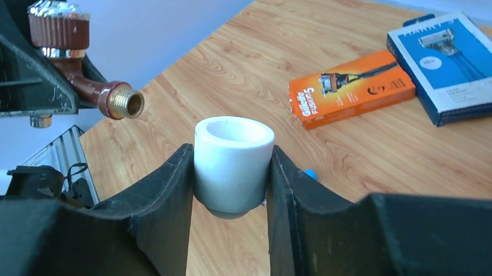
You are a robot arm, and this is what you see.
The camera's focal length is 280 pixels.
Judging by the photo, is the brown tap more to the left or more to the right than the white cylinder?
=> left
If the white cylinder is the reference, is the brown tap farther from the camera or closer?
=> farther
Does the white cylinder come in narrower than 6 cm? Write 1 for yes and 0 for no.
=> 1
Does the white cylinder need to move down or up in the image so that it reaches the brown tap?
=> up
